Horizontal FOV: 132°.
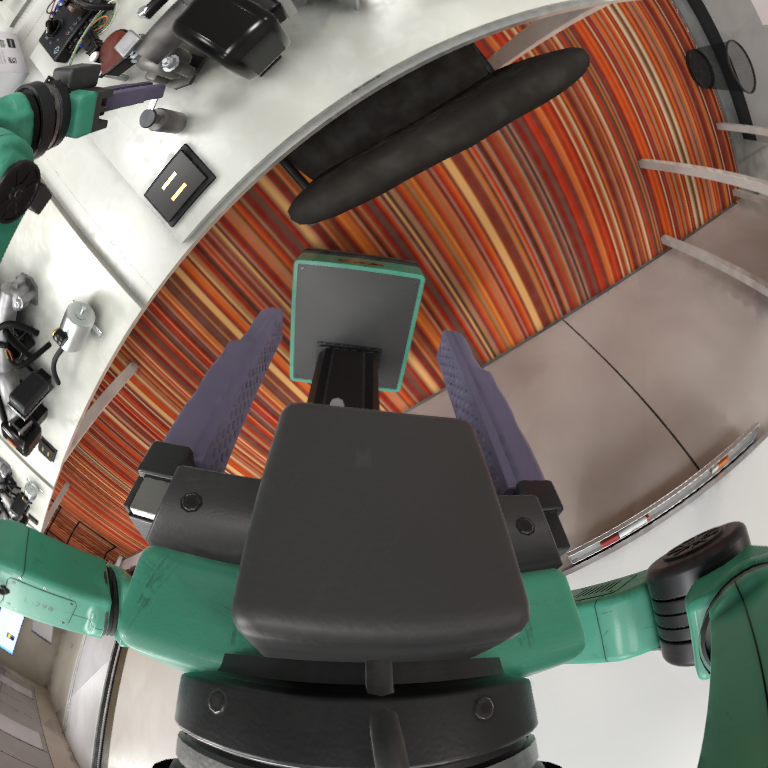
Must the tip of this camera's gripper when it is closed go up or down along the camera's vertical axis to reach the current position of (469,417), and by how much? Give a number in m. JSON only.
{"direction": "down", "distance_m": 0.038}

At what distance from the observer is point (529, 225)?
42.27 inches

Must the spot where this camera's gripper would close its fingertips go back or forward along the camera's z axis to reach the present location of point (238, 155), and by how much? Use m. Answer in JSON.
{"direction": "forward", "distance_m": 0.164}

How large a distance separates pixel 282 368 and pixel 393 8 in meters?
1.32

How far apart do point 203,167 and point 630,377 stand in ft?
3.99

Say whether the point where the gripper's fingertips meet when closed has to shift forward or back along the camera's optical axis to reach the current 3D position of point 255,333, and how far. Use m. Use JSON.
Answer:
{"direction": "back", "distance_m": 0.036}

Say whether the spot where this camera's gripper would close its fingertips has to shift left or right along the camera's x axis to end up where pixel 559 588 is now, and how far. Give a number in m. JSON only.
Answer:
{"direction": "right", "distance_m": 0.044}

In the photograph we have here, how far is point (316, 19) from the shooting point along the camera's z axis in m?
0.23

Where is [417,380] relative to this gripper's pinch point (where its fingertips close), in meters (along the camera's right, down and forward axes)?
(0.158, 0.010, 1.291)

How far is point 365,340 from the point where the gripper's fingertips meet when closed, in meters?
0.91

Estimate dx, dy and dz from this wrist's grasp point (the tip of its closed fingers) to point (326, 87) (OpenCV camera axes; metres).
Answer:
(-0.059, -0.338, 0.123)

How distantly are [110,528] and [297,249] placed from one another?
3377 millimetres

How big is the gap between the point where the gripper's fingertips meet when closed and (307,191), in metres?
0.30

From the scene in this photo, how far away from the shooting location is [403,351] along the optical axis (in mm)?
1095

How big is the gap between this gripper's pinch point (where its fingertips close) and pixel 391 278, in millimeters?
838

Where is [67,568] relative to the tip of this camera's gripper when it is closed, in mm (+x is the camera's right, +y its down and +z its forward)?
(-278, 195, 4)

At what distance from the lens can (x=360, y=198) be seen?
0.35 metres

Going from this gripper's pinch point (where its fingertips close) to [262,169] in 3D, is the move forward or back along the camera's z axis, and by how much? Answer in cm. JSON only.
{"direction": "forward", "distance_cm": 19.1}

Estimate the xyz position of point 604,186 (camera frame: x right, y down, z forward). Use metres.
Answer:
(0.880, -0.788, 0.957)

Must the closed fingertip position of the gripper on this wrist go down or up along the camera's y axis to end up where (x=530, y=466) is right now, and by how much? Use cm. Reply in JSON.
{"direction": "down", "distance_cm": 5.1}
